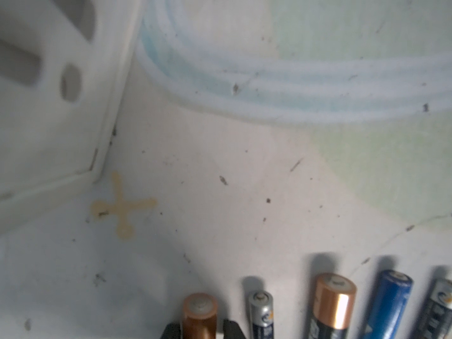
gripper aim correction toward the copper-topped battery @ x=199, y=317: 0.002 m to the left, 0.014 m up
